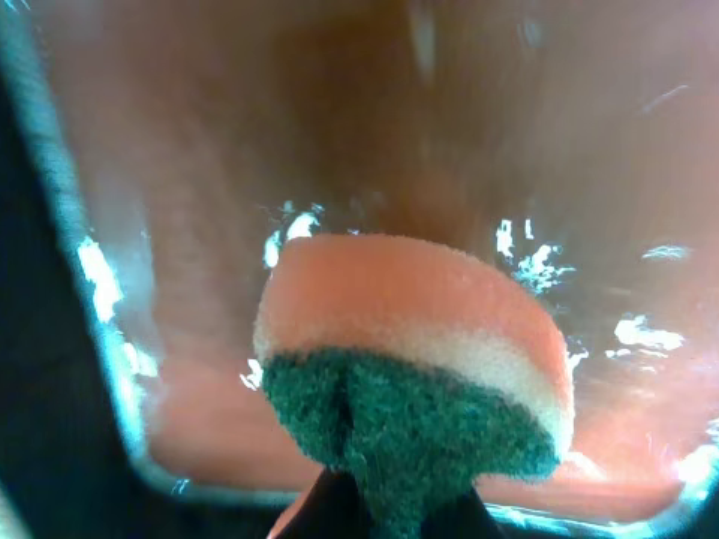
What's the camera depth reading for point <644, 367>, in cm? Number only. 12.1
Roughly how far is the dark red tray at <541, 150> from point <644, 367> in the actual scene, in cm? Number only. 6.8
Need depth of the dark red tray at <541, 150> from the camera. Answer in cm. Number only. 9.3
